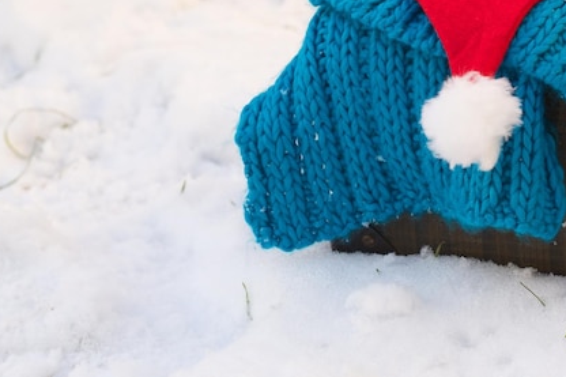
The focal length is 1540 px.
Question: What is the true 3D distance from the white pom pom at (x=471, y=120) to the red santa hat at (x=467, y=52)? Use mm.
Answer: The distance is about 49 mm.

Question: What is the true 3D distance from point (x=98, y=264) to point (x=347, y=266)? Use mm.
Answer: The distance is about 178 mm.

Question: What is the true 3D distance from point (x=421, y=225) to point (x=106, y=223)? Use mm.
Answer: The distance is about 248 mm.

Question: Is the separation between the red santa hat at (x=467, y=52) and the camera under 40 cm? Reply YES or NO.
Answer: NO.

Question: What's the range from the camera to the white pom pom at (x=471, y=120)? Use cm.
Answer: About 93.1 cm from the camera.

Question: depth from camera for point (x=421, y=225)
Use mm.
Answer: Somewhere near 1073 mm.

